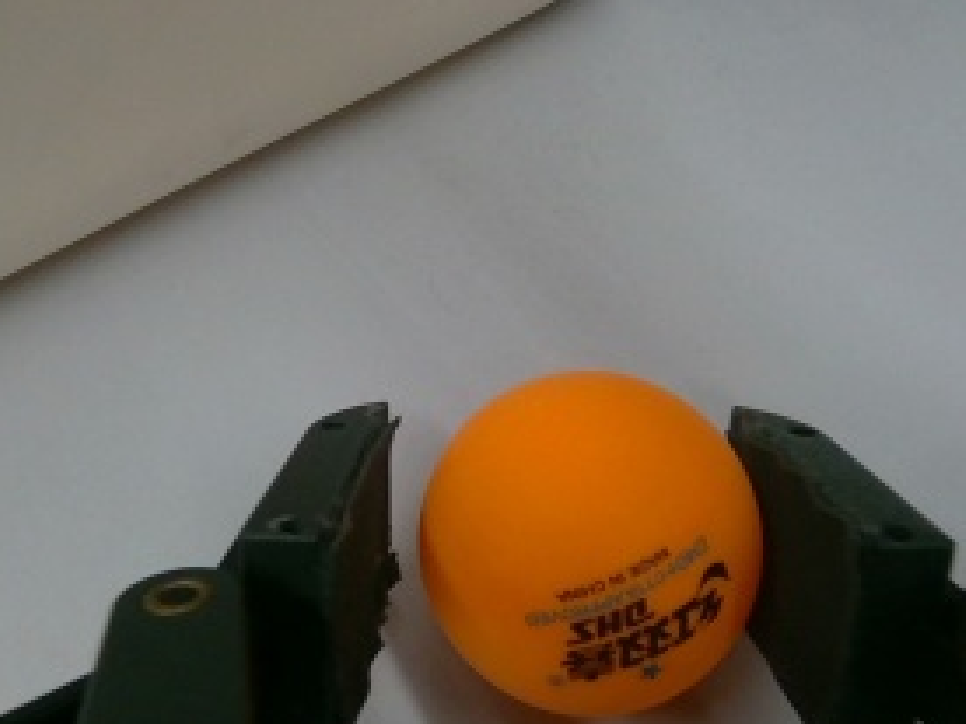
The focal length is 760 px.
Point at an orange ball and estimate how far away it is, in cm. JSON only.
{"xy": [589, 508], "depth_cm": 6.4}
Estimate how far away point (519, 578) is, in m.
0.066
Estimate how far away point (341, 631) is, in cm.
7.0
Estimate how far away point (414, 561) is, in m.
0.105
